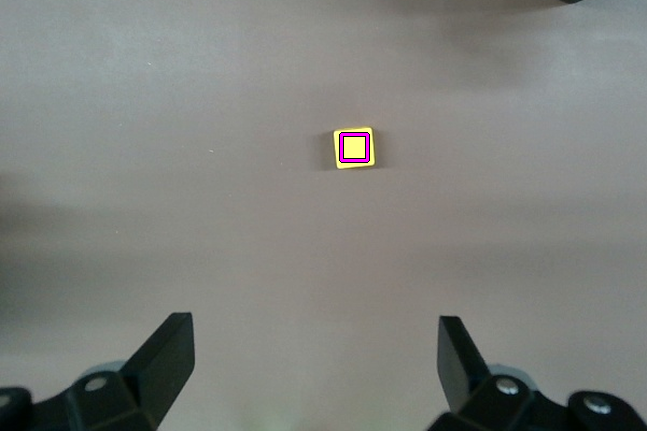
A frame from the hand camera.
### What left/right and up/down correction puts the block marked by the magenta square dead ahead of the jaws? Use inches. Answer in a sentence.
The planar move that aligns the end effector with the block marked by the magenta square is 1.0 inches to the right and 2.0 inches up.

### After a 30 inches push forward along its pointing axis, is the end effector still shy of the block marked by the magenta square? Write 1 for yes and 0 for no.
0

